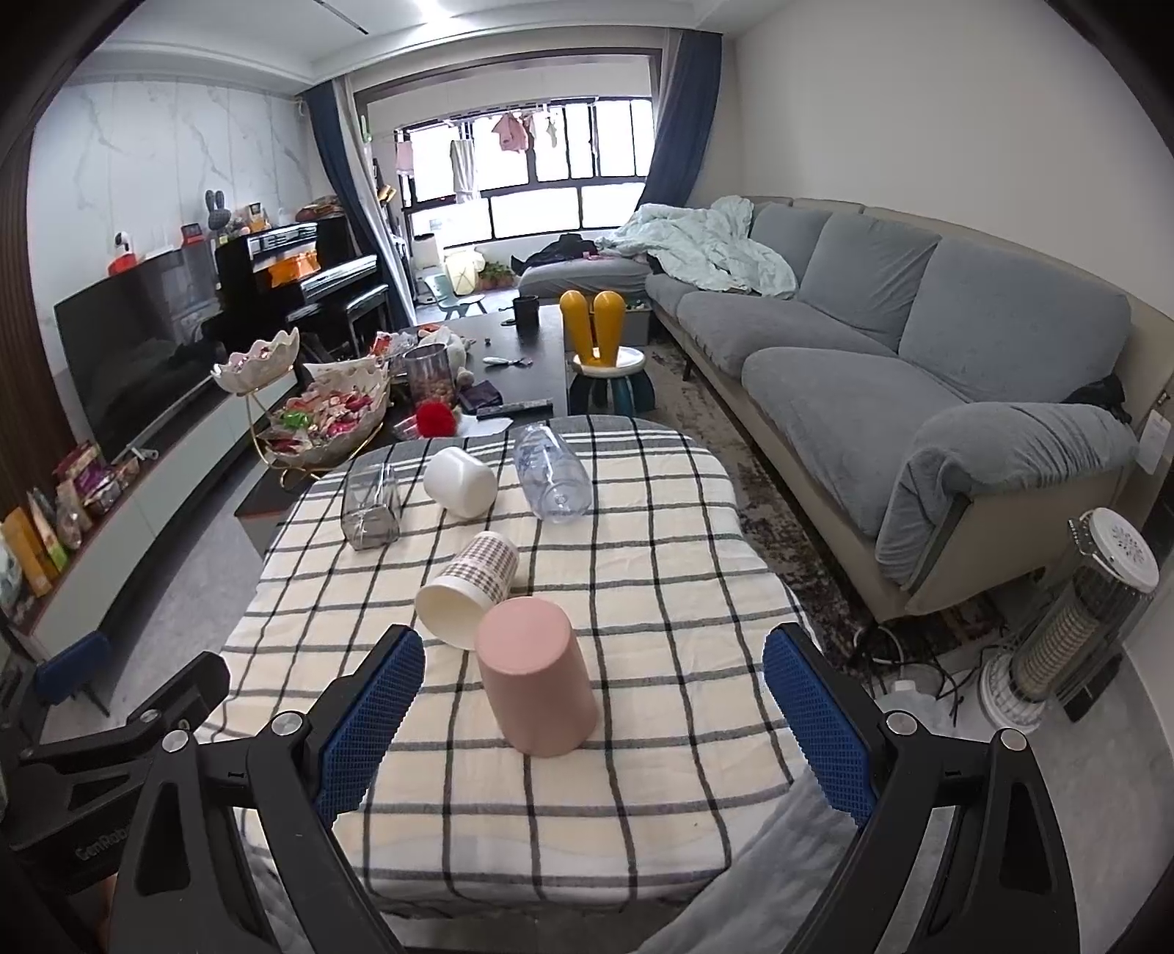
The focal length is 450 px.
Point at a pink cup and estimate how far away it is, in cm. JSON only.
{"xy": [536, 680], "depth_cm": 23.6}
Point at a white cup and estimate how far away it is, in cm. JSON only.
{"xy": [458, 481], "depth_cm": 47.7}
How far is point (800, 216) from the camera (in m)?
1.791
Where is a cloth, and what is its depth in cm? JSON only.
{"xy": [670, 601], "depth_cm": 39.7}
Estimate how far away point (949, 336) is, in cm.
95.1
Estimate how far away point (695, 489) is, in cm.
52.2
